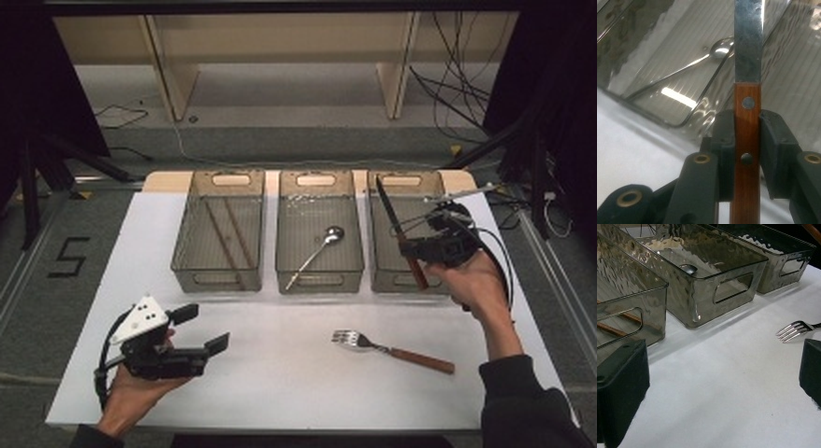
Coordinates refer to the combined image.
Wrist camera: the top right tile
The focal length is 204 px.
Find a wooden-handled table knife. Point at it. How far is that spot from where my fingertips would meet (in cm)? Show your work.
Where the fingertips would meet: pixel (744, 124), depth ≈ 11.2 cm
Wooden-handled table knife: pixel (746, 116), depth ≈ 8.4 cm
Forward = object depth − fingertip depth = 8.4 − 11.2 = -2.8 cm
Right of the fingertips ≈ -0.1 cm
Down from the fingertips ≈ -0.5 cm
Straight-line distance = √(forward² + right² + down²) = √((-2.8)² + (-0.1)² + (-0.5)²) = 2.8 cm
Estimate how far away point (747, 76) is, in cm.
8.3
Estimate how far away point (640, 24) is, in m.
0.272
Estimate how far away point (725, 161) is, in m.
0.069
